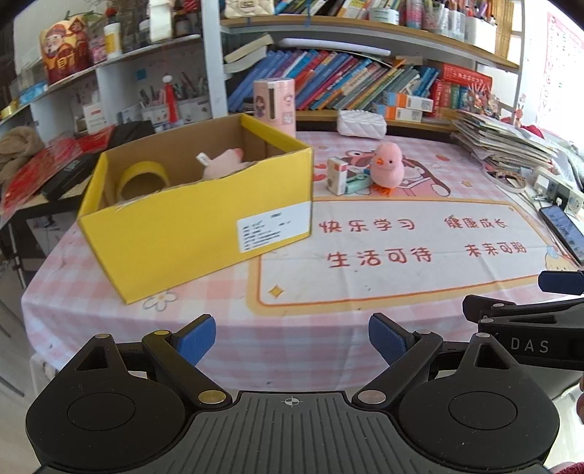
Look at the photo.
Range to the surface at (86, 112)? Give it in centimeters. Format: JSON
Answer:
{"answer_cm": 64.7}
Quick one: the surface at (102, 76) or the surface at (113, 200), which is farther out from the camera? Format: JSON
Answer:
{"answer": "surface at (102, 76)"}
How much distance separates the camera from the surface at (116, 255)? Give it in centimeters. Format: JSON
Answer:
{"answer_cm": 21.4}
